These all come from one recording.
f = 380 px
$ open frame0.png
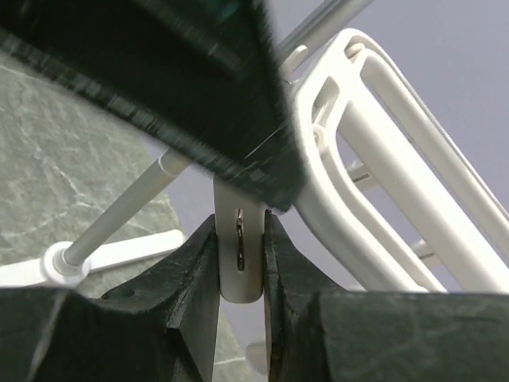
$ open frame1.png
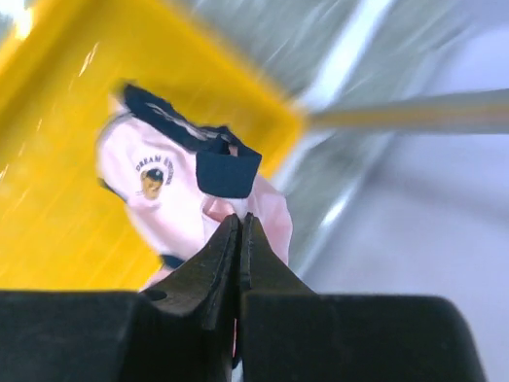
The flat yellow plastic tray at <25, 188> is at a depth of 365 mm.
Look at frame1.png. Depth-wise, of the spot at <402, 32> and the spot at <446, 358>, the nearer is the spot at <446, 358>.
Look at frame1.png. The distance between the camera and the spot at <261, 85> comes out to 350 mm.
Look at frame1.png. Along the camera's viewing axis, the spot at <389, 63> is 452 mm out.
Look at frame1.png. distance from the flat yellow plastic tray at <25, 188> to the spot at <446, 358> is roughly 409 mm
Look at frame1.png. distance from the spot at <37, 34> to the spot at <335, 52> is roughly 296 mm
